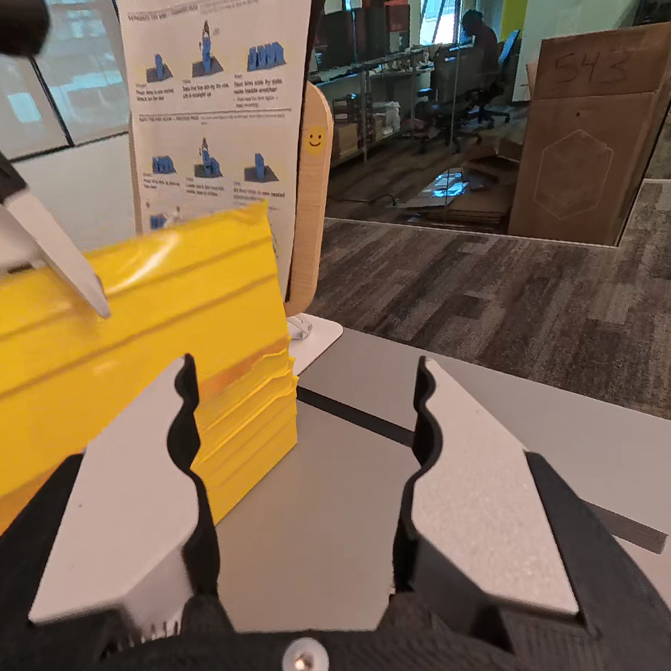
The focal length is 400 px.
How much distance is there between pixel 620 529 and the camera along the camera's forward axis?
36.0cm

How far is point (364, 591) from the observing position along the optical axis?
1.062ft

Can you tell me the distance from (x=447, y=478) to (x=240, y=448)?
32.4cm

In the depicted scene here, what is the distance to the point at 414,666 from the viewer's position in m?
0.045

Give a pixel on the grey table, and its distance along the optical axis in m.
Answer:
(609, 451), 0.433 m

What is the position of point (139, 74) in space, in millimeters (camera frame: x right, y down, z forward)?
(-252, -319, 534)

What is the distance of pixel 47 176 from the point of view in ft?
8.878

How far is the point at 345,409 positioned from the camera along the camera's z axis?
0.513 metres

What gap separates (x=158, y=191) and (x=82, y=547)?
1.919ft

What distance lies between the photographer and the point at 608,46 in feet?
6.835

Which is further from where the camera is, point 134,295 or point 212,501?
point 212,501

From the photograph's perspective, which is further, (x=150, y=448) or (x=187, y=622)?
(x=150, y=448)

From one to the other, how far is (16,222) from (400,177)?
14.107 ft

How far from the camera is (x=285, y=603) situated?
0.318 metres

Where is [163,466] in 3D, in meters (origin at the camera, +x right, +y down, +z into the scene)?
(-0.037, 0.028, 0.079)

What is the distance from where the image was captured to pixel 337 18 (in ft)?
13.092

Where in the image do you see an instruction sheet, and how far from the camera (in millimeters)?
(216, 64), 469 millimeters

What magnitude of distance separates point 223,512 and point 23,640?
0.373 meters
